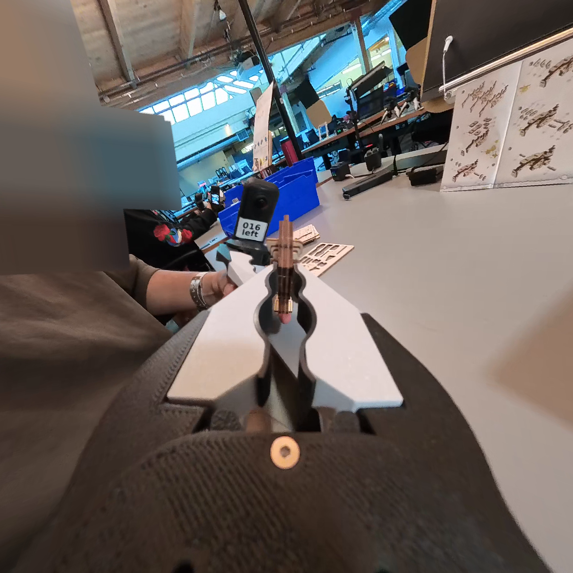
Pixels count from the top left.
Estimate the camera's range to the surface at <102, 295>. It's about 28.3 cm away.
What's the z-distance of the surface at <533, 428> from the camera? I'd estimate 13.9 cm.
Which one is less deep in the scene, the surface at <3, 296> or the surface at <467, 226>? The surface at <3, 296>, I think.
